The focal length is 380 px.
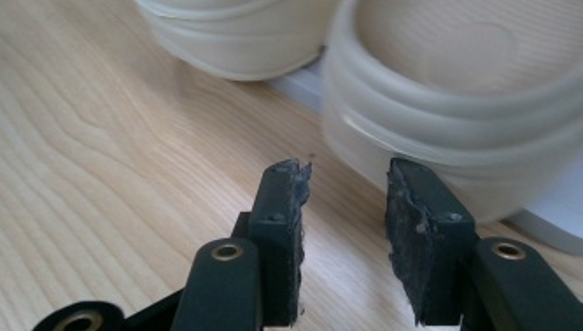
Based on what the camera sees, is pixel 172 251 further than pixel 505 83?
Yes

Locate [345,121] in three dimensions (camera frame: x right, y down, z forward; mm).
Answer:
(16, -12, 108)

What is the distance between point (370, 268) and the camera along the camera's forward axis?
0.134 metres

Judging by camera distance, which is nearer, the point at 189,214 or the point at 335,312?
the point at 335,312

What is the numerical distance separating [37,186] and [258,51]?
115 mm

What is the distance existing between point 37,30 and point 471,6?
0.783ft

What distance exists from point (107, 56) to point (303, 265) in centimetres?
16.1

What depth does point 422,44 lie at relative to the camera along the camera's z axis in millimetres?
130

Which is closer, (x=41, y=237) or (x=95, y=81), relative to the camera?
(x=41, y=237)

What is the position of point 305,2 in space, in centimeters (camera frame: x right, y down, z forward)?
(0.6, -6.3, 14.8)

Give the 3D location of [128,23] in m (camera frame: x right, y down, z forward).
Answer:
(-0.094, -0.082, 0.227)

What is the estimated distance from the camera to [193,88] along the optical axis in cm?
19.3

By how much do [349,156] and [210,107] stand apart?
89 millimetres

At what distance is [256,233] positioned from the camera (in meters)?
0.074

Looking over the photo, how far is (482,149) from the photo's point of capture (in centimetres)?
9.2

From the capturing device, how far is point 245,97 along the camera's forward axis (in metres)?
0.185

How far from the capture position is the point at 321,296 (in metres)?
0.132

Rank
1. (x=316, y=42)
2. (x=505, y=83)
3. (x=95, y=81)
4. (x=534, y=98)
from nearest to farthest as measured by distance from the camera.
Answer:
(x=534, y=98) < (x=505, y=83) < (x=316, y=42) < (x=95, y=81)

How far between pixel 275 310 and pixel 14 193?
0.503 feet

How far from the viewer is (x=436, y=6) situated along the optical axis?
0.135 metres

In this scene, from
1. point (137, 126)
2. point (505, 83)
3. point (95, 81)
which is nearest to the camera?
point (505, 83)

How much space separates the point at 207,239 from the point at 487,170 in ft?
0.337

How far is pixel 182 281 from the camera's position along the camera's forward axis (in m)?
0.142
